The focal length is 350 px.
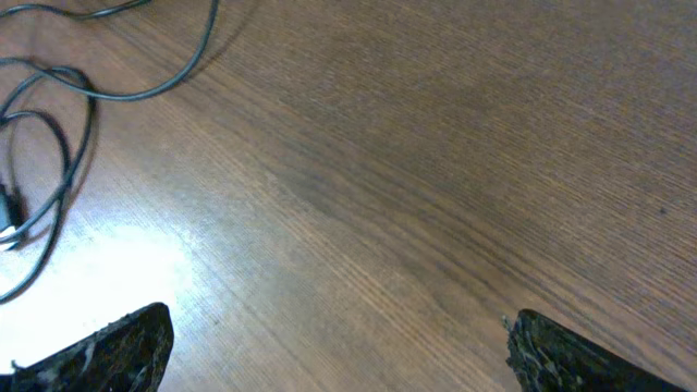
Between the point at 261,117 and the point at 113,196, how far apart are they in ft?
0.358

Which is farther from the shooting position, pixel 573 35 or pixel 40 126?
pixel 40 126

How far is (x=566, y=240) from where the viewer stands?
0.145m

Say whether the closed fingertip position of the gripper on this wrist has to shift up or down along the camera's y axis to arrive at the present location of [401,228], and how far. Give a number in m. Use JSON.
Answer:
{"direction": "up", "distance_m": 0.020}

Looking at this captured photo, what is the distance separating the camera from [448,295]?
0.501 feet

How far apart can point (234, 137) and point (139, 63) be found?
4.11 inches

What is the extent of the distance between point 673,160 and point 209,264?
0.711 ft

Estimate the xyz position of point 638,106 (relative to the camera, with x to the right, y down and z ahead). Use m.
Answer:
(0.125, -0.038, 0.149)

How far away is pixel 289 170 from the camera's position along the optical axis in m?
0.189

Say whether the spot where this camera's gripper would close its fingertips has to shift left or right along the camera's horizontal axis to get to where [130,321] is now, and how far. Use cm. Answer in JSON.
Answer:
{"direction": "left", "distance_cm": 4.8}

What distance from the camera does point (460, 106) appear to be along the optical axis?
171 mm

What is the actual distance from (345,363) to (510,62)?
0.161m

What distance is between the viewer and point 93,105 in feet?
0.808

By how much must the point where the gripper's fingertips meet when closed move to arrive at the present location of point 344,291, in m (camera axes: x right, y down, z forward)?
(0.000, 0.010, 0.071)

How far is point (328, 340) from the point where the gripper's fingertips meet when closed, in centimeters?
7.5

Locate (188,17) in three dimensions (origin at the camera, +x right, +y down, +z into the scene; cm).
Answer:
(-10.7, -12.2, 23.9)

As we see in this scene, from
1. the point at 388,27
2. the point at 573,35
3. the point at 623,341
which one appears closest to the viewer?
the point at 623,341

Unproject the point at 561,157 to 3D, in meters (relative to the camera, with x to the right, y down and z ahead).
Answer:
(0.094, -0.017, 0.153)

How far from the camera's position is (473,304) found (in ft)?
0.489

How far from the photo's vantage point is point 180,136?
0.711ft

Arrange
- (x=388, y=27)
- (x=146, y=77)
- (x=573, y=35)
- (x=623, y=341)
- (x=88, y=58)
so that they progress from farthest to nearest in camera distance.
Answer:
(x=88, y=58)
(x=146, y=77)
(x=388, y=27)
(x=573, y=35)
(x=623, y=341)

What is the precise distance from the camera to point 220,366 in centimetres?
17.4

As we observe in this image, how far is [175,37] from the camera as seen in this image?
0.239 meters

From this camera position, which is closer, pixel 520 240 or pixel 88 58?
pixel 520 240

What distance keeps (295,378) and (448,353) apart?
70 mm

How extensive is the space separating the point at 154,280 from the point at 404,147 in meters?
0.156

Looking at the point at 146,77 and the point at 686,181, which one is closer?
the point at 686,181
